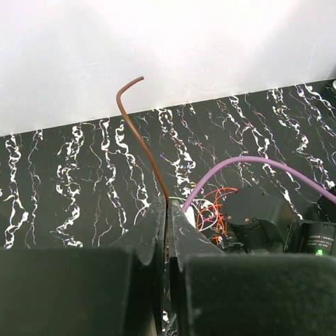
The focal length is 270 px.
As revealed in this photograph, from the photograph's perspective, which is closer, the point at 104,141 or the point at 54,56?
the point at 54,56

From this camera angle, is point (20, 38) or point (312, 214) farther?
point (312, 214)

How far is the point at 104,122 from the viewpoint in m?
0.733

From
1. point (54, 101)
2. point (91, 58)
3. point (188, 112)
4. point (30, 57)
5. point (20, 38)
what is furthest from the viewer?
point (188, 112)

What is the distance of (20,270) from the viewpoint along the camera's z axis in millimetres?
37

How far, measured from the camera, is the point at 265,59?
2.389 ft

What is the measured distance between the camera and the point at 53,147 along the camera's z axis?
682mm

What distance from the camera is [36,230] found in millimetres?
565

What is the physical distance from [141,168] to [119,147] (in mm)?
87

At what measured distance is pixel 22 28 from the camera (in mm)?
501

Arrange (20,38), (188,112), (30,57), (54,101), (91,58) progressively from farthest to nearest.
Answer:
(188,112) → (54,101) → (91,58) → (30,57) → (20,38)

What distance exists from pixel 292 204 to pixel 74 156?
1.734ft

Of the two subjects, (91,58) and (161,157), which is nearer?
(91,58)

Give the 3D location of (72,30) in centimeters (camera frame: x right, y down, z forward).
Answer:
(-18.5, -26.6, 52.9)

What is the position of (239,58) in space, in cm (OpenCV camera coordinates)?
(18.6, -28.4, 70.4)

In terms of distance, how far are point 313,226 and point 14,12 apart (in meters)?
0.580

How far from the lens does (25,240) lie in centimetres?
55.1

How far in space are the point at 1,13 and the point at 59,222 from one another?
0.399 meters

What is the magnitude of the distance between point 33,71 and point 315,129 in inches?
28.31

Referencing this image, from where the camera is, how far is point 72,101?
67.1cm

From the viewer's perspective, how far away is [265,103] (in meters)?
0.798

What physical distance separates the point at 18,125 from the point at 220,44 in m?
0.539

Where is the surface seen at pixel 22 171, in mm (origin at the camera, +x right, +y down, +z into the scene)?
(-340, 9, 641)
